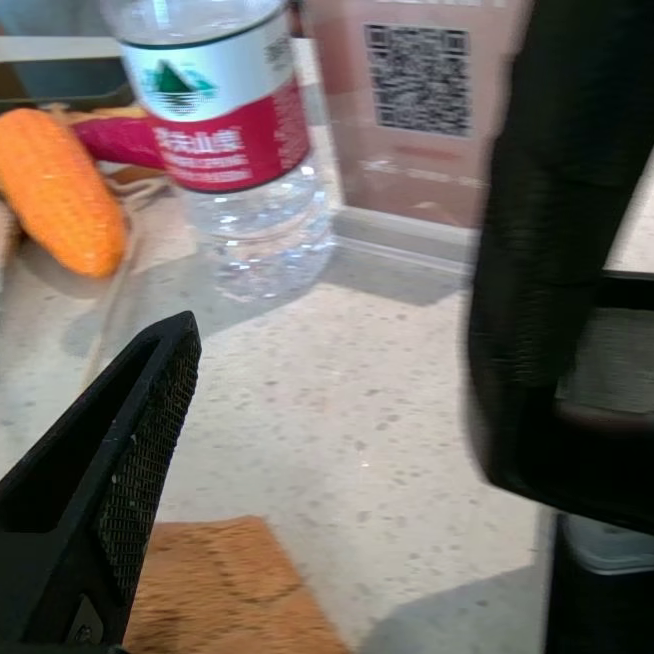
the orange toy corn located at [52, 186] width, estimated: 4.5 cm
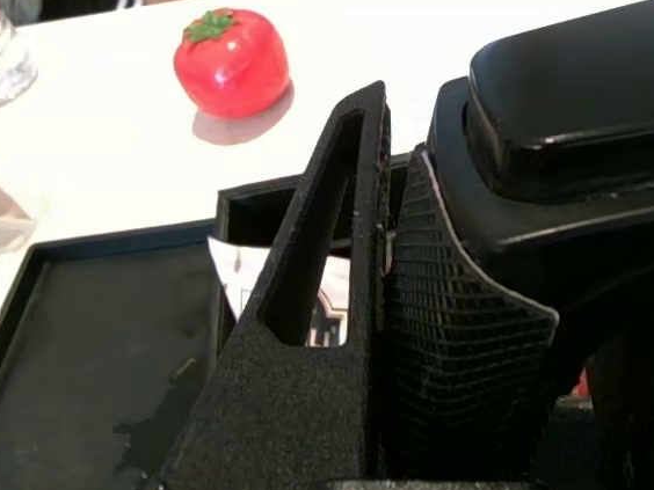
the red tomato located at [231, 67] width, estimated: 7.2 cm
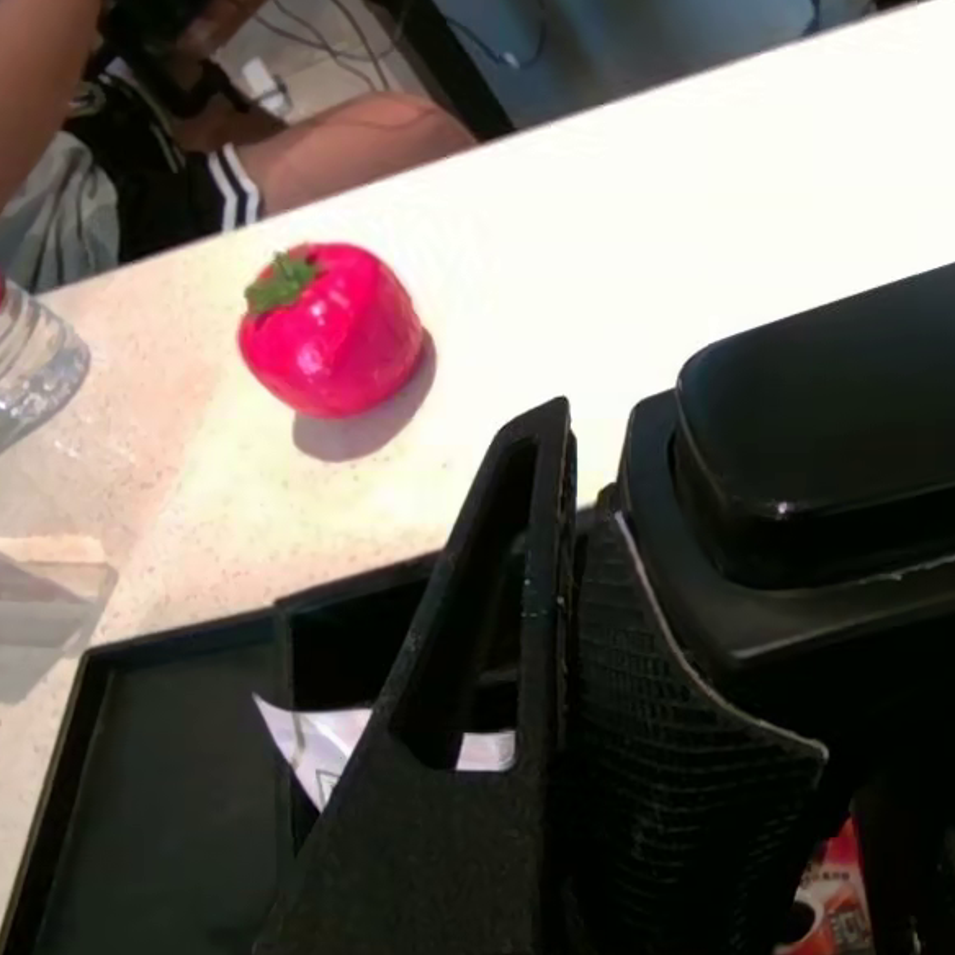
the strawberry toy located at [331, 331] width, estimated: 7.8 cm
